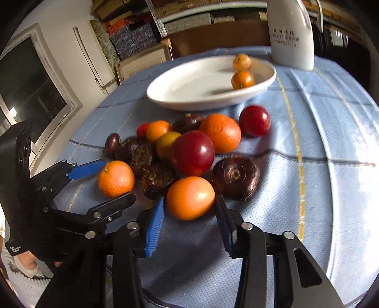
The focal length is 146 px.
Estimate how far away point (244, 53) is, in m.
0.39
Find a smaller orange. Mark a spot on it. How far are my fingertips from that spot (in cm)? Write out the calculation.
Where the fingertips would meet: pixel (191, 201), depth ≈ 12.9 cm
Smaller orange: pixel (190, 198), depth ≈ 10.7 cm
Ahead = object depth - fingertip depth = 10.7 - 12.9 = -2.2 cm
Right of the fingertips ≈ -0.1 cm
Down from the fingertips ≈ -0.9 cm
Distance = √(ahead² + right² + down²) = √((-2.2)² + (-0.1)² + (-0.9)²) = 2.4 cm
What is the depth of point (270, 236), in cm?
6.7
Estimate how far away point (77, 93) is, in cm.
90.5
